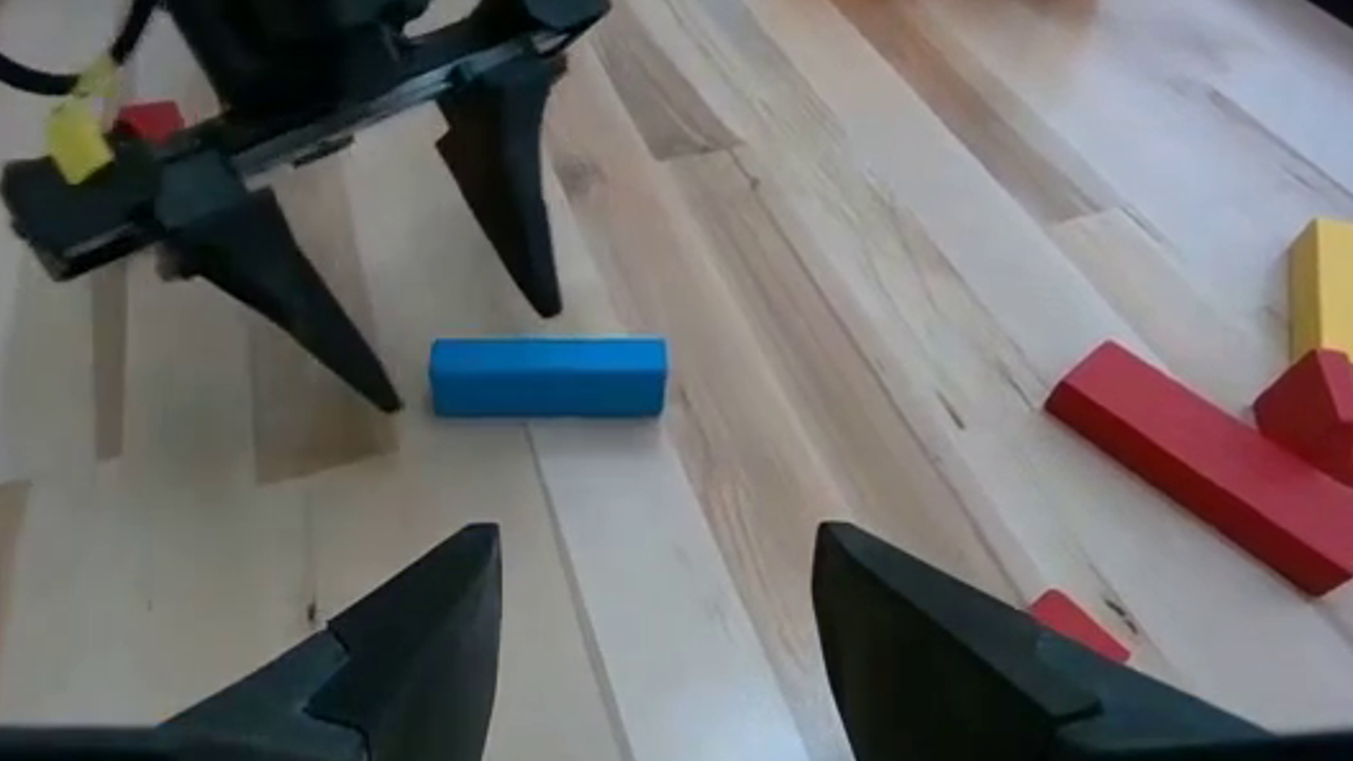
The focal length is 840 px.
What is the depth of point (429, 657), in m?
0.076
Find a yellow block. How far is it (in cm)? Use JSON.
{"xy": [1336, 303], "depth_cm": 28.2}
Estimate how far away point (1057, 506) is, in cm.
25.7
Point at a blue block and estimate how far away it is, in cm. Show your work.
Pixel: (503, 377)
Edge pixels: (431, 377), (664, 377)
Size in the image = 664 - 431 = 233 px
Physical size ~ 7.5 cm
Depth = focal length * physical size / size in the image = 840 * 7.5 / 233 = 27.0 cm
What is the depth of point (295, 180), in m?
0.359
